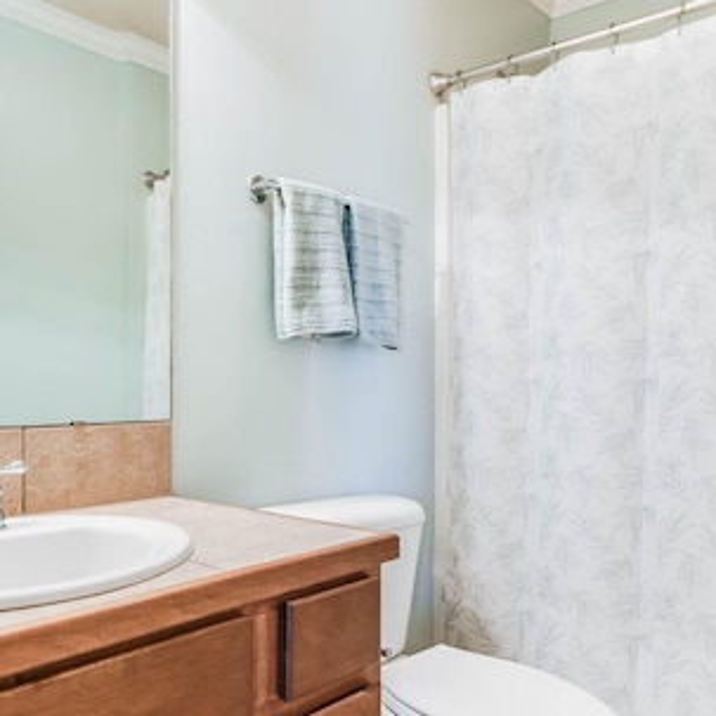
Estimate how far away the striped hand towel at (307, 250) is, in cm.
147.2
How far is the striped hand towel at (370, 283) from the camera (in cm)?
162.8
